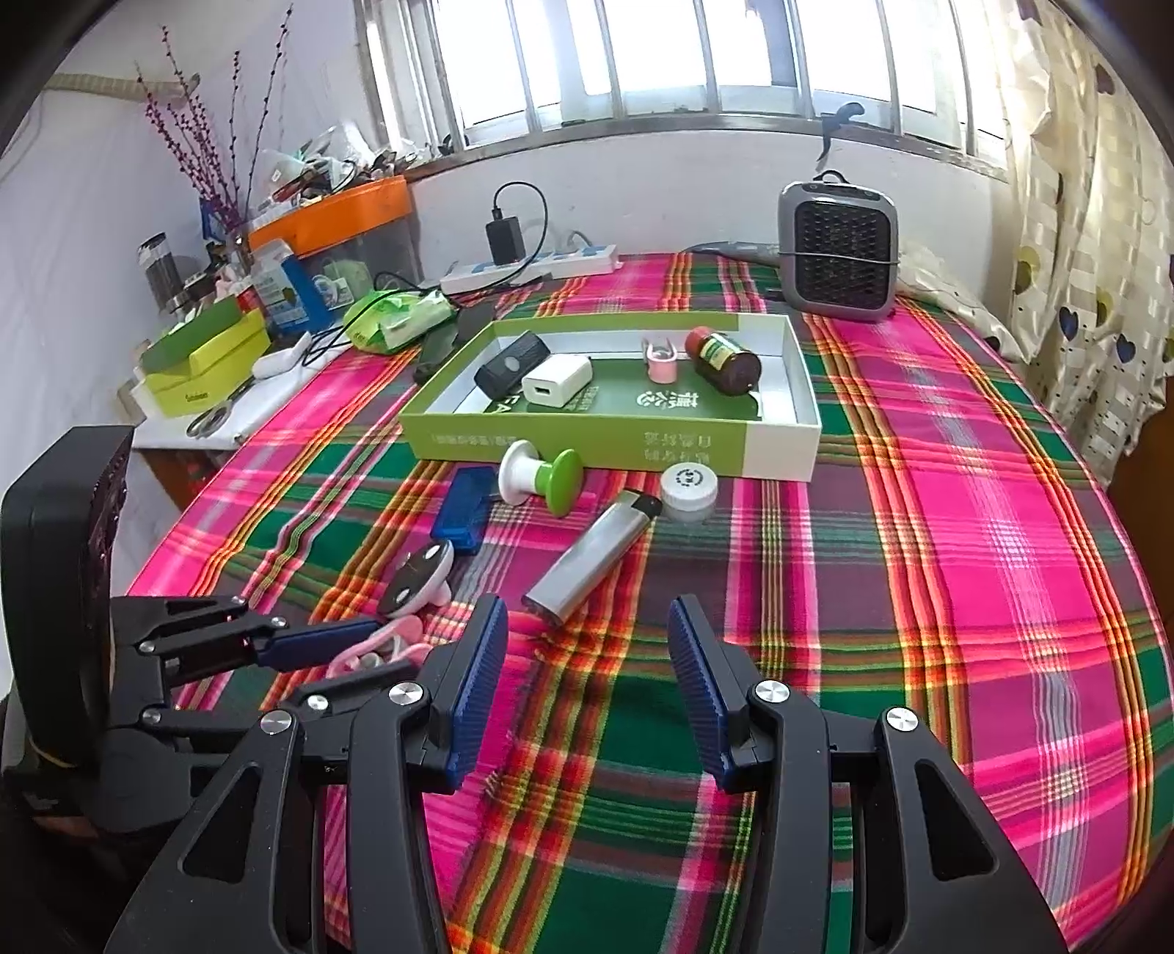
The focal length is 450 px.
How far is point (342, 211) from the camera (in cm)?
49.7
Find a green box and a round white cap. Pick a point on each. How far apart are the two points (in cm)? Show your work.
Green box: pixel (450, 422), depth ≈ 24.7 cm
Round white cap: pixel (687, 485), depth ≈ 19.9 cm
Difference across the image ≈ 12.7 cm
Depth difference = 24.7 - 19.9 = 4.8 cm
Total distance = √(difference across the image² + depth difference²) = √(12.7² + 4.8²) = 13.6 cm
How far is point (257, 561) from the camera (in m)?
0.232
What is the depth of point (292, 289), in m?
0.546
